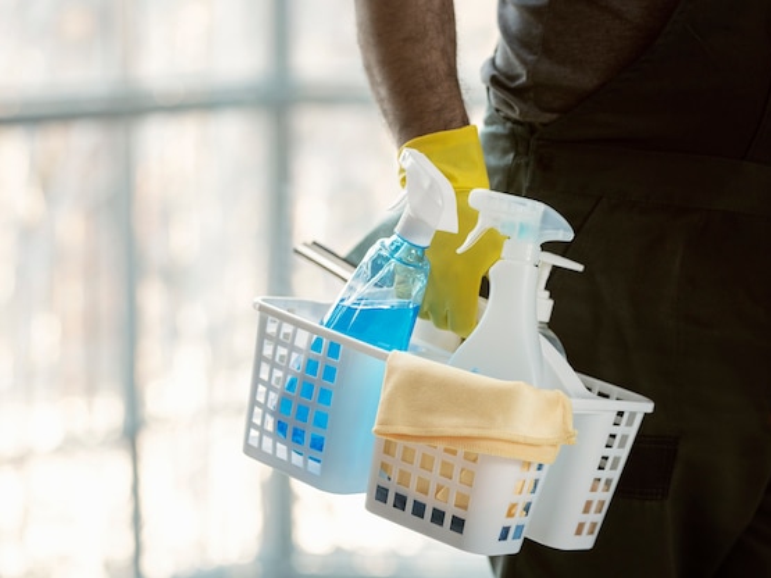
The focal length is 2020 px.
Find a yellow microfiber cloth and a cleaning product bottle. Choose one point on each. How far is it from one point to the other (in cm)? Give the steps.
Yellow microfiber cloth: at (471, 411), depth: about 169.1 cm
Cleaning product bottle: at (398, 263), depth: about 184.3 cm
Offset in the image plane: about 14.2 cm
Depth offset = 184.3 - 169.1 = 15.2 cm
Total distance = sqrt(offset in the image plane^2 + depth offset^2) = sqrt(14.2^2 + 15.2^2) = 20.8 cm
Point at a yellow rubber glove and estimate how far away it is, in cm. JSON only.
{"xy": [441, 253], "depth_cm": 203.6}
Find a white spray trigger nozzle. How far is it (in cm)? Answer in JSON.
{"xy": [517, 223], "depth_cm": 179.0}
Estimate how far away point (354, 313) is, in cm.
185.9
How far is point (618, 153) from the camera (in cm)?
221.9
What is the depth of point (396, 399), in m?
1.719
